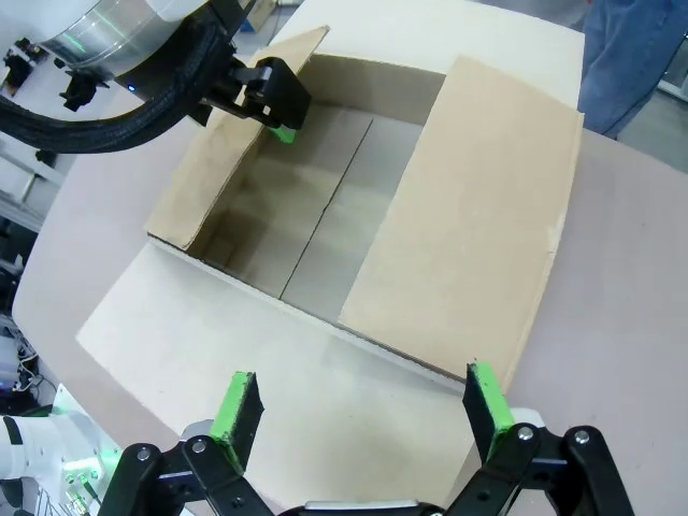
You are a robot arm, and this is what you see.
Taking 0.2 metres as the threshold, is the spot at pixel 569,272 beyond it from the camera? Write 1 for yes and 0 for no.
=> 1
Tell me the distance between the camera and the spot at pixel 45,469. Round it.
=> 0.45 metres.
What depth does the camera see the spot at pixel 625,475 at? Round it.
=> 0.27 metres.
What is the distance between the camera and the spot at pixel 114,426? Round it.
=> 0.42 metres.
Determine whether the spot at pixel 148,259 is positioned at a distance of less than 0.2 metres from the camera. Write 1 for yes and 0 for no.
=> 0
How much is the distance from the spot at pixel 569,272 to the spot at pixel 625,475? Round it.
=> 0.22 metres.
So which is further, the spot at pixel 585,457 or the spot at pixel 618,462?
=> The spot at pixel 618,462.
